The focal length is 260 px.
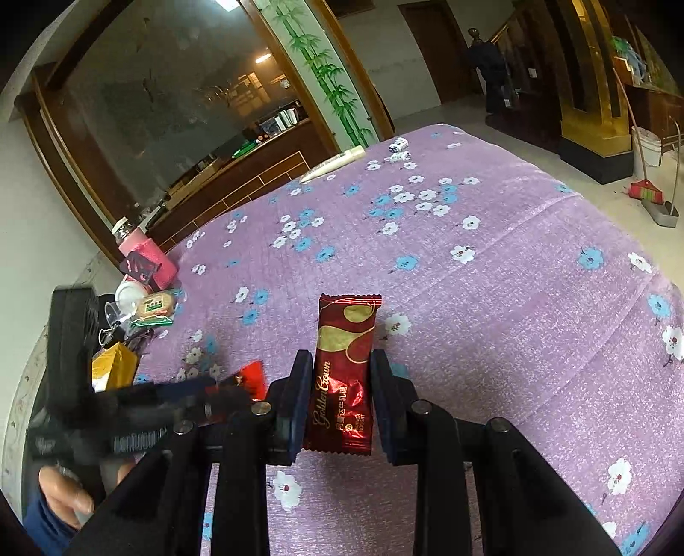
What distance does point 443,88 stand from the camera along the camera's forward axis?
126.23 inches

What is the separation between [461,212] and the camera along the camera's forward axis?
0.23m

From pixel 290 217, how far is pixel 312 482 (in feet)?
1.17

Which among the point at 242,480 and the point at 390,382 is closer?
the point at 242,480

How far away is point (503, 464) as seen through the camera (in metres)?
0.05

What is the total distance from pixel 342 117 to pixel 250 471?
1296 mm

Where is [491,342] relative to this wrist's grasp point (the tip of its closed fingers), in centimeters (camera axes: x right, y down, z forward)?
(9.1, -0.3, 1.1)

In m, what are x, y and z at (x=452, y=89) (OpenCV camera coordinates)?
(1.870, -3.353, 3.201)

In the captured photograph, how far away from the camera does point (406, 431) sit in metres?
0.07

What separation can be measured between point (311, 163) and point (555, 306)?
109.0 cm

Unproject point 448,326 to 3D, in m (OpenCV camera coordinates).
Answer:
(0.071, 0.025, 0.164)

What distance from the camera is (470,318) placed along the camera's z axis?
0.523ft

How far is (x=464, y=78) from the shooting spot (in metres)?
3.01

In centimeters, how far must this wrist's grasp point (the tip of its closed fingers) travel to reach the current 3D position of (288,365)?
9.0

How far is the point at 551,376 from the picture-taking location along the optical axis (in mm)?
106

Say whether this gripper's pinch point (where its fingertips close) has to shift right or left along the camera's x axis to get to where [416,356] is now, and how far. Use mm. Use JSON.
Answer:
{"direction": "right", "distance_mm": 47}

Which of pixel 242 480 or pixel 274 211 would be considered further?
pixel 274 211

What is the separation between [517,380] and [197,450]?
0.15m

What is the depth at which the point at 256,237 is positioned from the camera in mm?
404

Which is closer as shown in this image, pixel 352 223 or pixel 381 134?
pixel 352 223

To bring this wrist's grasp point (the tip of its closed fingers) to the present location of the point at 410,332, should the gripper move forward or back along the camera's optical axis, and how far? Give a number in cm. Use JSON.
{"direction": "forward", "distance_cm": 4.7}

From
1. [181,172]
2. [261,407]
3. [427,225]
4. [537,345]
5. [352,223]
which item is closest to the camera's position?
[261,407]

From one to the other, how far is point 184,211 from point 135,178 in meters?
0.51

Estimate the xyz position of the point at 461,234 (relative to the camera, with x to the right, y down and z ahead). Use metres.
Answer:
(0.106, -0.047, 0.212)

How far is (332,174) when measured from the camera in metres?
0.45

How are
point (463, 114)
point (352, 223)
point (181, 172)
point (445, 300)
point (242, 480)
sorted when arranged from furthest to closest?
point (463, 114) → point (181, 172) → point (352, 223) → point (445, 300) → point (242, 480)

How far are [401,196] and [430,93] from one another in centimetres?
451.4
